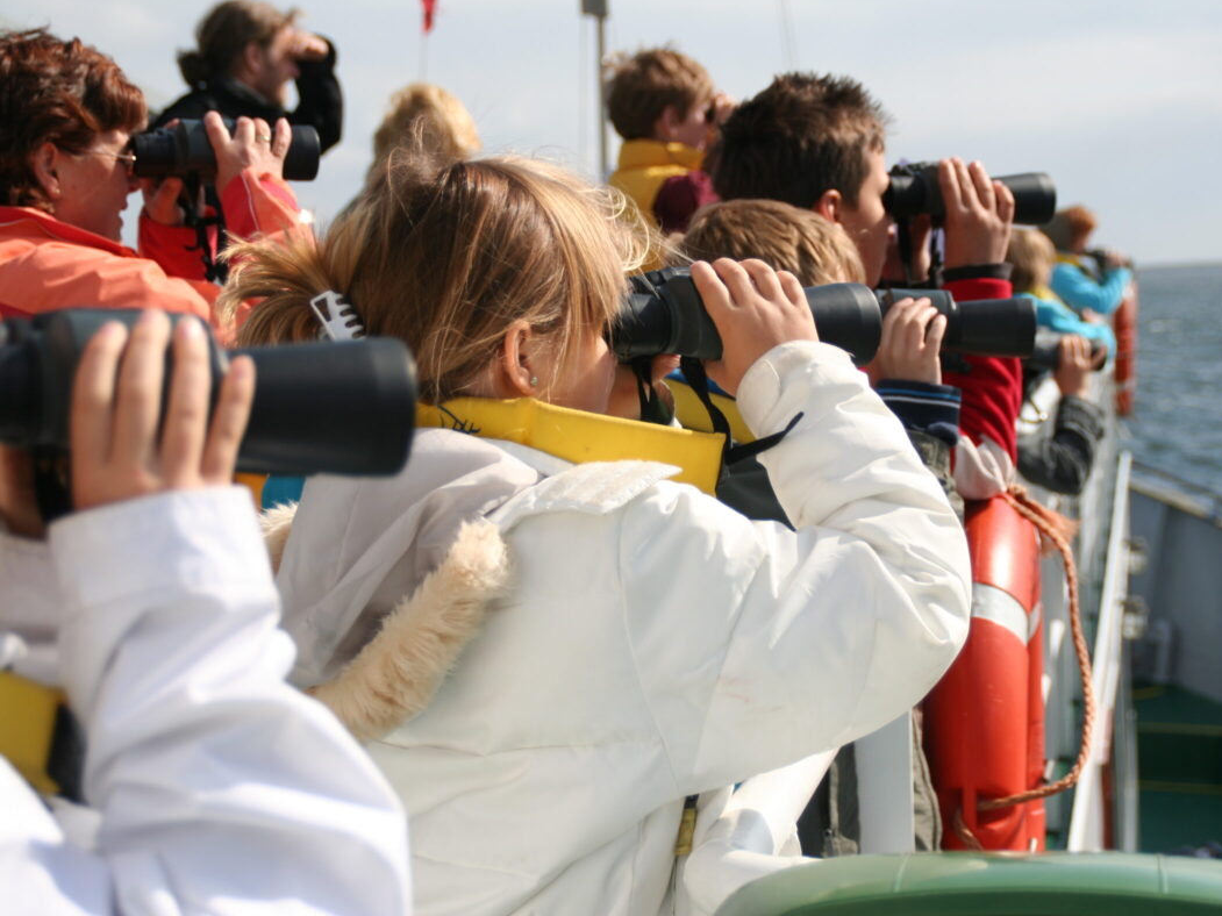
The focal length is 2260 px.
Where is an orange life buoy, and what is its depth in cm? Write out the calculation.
Pixel: (993, 692)
Edge pixels: (983, 847), (1005, 499)
Size in the image = sqrt((1005 - 983)^2 + (847 - 499)^2) = 349 px
Real size ≈ 41.9 cm
Distance = focal length * real size / size in the image = 2260 * 41.9 / 349 = 271.3 cm
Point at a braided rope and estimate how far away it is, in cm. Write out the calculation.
Pixel: (1083, 662)
Edge pixels: (1041, 798), (1055, 513)
Size in the image = sqrt((1055 - 1041)^2 + (798 - 513)^2) = 285 px
Real size ≈ 36.9 cm
Distance = focal length * real size / size in the image = 2260 * 36.9 / 285 = 292.6 cm
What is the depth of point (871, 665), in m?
2.039
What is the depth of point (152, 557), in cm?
161.8
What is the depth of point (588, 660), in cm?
201.0
